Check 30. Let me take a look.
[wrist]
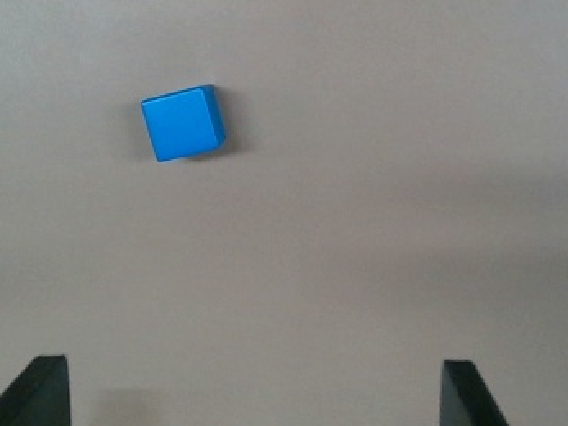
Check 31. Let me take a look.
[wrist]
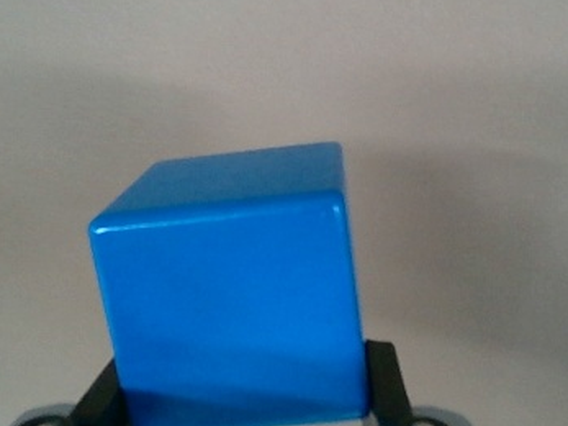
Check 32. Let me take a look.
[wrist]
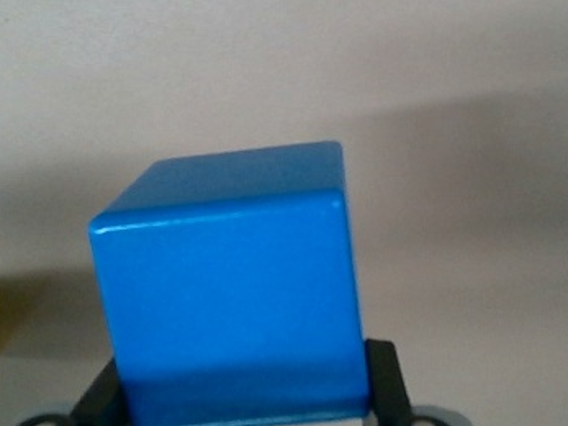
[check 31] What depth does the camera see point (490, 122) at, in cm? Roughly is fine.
25 centimeters
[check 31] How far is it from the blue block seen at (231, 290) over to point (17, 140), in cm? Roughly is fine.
21 centimeters
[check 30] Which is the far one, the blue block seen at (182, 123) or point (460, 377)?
The blue block seen at (182, 123)
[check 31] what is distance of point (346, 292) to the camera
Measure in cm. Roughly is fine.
13 centimeters
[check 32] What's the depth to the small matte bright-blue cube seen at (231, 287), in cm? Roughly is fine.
13 centimeters
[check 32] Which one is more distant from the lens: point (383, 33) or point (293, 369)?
Point (383, 33)
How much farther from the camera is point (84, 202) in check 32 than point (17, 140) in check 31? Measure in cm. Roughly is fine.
6 centimeters
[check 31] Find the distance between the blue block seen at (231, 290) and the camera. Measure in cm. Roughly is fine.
13 centimeters
